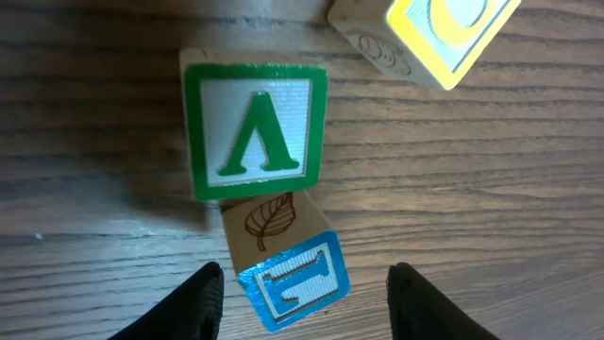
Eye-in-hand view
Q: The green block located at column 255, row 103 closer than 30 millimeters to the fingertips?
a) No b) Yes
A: a
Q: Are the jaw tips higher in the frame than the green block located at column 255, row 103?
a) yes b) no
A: b
